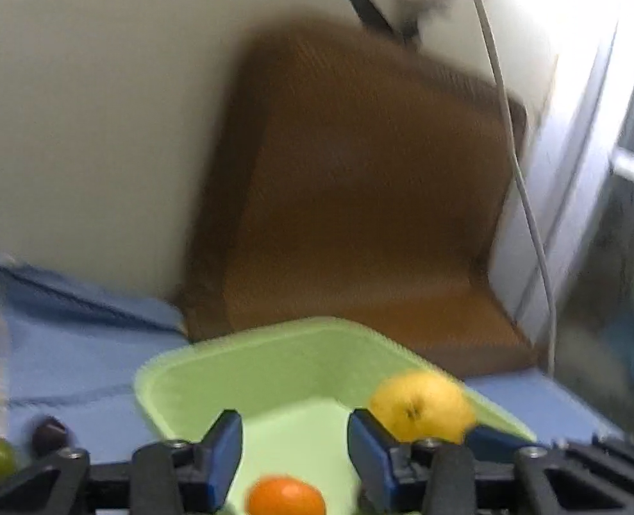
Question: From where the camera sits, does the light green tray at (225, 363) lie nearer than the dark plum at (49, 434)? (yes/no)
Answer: No

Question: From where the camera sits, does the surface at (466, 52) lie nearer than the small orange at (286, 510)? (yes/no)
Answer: No

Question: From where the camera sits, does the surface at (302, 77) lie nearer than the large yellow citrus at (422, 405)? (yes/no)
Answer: No

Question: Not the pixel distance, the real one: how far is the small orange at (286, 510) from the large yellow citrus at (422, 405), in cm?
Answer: 8.7

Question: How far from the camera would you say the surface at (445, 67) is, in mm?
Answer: 406

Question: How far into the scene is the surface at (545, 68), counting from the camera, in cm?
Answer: 50.3

